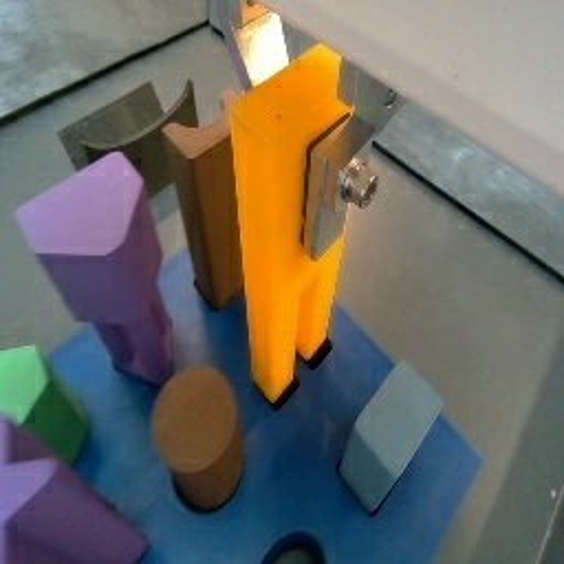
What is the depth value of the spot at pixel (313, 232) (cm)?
About 13.1 centimetres.
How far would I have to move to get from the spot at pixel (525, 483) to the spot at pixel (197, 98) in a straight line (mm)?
About 482 millimetres.
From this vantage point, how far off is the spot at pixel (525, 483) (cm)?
About 24.5 centimetres.
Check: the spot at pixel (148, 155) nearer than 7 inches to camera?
No.
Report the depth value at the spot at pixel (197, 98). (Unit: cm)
About 48.3 centimetres.
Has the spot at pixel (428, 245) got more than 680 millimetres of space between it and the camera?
No.
